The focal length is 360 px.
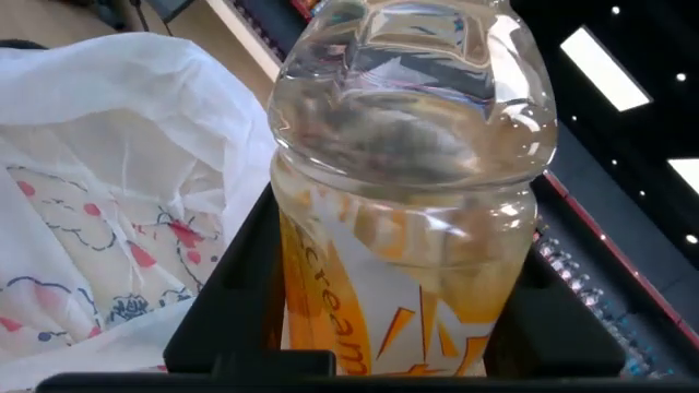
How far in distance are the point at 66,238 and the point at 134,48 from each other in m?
0.176

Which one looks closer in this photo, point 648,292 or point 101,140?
point 101,140

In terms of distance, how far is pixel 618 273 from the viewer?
1693 mm

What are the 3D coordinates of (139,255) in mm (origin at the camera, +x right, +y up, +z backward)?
(-178, -52, -303)

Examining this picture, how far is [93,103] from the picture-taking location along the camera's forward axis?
33.0 centimetres

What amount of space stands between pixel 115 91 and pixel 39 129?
7.3 centimetres

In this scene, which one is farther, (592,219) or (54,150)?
(592,219)

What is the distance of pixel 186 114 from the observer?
39.3 centimetres

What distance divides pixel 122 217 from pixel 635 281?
81.80 inches

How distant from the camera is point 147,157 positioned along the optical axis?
0.393 metres

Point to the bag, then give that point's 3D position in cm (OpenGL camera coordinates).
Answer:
(109, 187), at (-22.3, 0.8, -33.3)

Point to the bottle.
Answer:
(410, 218)

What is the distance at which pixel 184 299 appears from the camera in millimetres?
304

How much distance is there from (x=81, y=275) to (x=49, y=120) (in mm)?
144

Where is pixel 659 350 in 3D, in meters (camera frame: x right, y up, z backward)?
(1.403, -0.704, -1.610)

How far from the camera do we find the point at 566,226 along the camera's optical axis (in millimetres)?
1794

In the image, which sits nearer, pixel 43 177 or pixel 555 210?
pixel 43 177

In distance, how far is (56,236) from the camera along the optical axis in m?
0.257

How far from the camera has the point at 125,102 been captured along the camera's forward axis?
1.202ft
